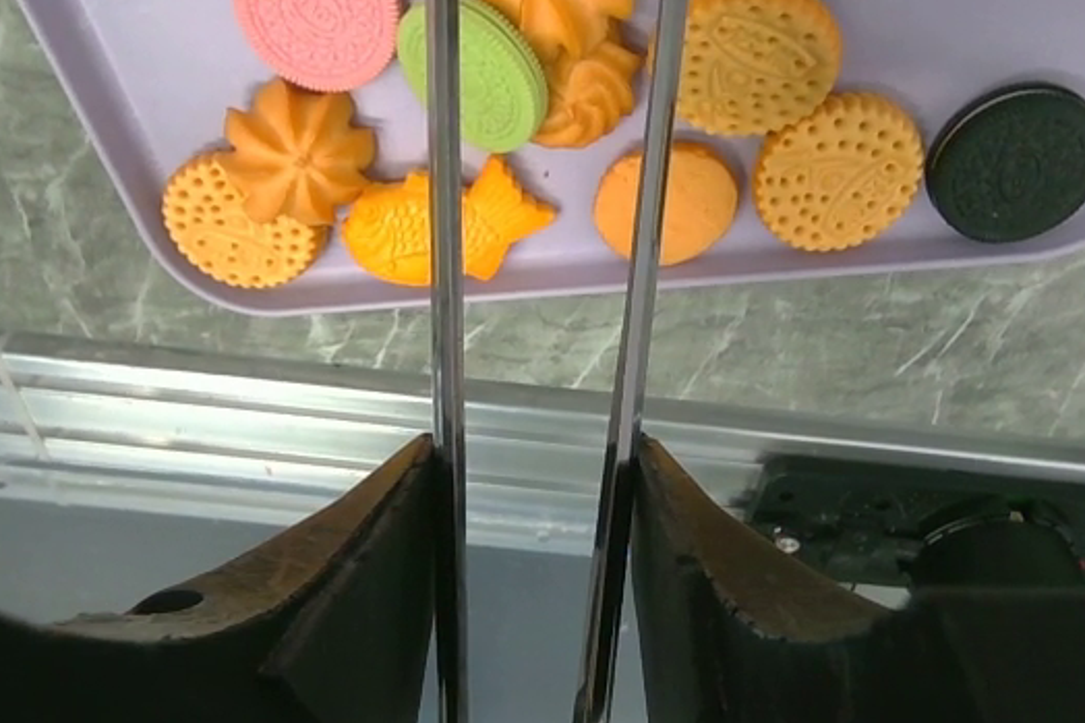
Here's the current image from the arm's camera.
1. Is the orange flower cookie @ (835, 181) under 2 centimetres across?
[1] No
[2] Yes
1
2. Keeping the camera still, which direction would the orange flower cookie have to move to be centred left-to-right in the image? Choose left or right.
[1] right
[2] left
2
